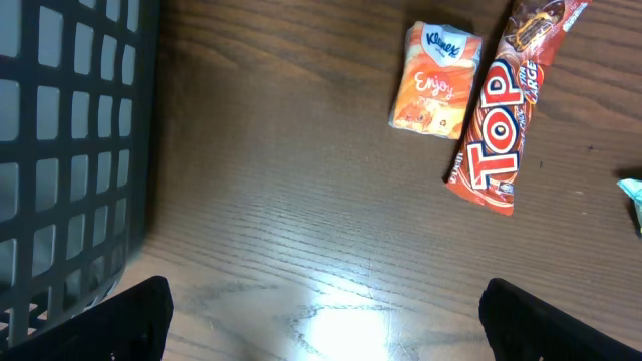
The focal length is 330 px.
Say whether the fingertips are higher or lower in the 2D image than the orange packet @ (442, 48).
lower
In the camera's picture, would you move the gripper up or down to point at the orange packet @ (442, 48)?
up
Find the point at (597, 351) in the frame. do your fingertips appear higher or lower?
higher
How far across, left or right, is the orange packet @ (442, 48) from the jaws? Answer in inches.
right: 3.2
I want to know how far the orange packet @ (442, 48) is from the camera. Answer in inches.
8.8
